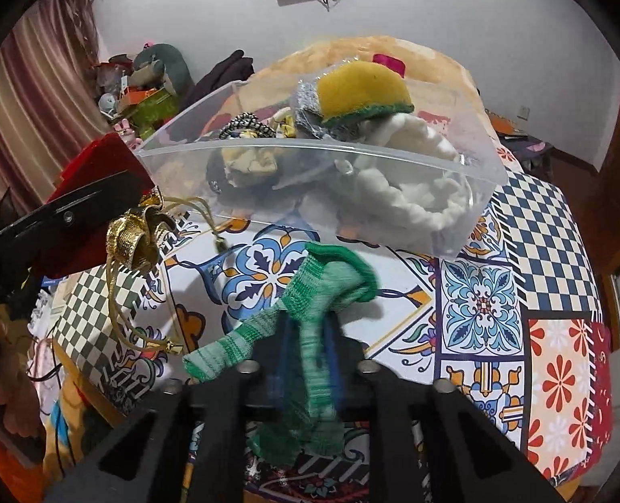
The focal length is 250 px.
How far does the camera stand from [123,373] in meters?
0.123

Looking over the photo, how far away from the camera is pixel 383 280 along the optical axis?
0.147m

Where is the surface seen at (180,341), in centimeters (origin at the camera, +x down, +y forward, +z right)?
(5.8, 13.8, -8.4)

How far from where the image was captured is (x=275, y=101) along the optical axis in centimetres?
25.1

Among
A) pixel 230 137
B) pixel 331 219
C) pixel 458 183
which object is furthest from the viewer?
pixel 230 137

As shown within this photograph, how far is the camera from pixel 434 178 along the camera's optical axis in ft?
0.342

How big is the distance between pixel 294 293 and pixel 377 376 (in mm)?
60

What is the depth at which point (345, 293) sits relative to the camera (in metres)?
0.123

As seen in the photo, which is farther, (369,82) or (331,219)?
(331,219)

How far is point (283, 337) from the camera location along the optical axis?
0.305 feet

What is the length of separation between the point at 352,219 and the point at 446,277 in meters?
0.071

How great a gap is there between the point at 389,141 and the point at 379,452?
0.137 m

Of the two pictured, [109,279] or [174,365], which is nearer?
[109,279]

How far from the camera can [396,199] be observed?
125 mm

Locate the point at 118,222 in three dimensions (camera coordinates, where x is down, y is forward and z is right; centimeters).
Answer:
(-1.3, 8.2, -8.1)

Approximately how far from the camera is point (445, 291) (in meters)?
0.136

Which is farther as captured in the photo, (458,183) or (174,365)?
(174,365)

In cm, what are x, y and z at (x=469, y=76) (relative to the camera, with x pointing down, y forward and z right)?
(-50.8, 46.7, 46.1)

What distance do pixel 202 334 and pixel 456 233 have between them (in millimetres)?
165

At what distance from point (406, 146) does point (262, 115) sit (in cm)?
21.3

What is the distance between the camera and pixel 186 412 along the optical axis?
0.184ft

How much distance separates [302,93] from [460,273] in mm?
157

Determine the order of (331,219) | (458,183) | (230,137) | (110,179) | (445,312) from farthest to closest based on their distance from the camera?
(230,137), (331,219), (445,312), (458,183), (110,179)
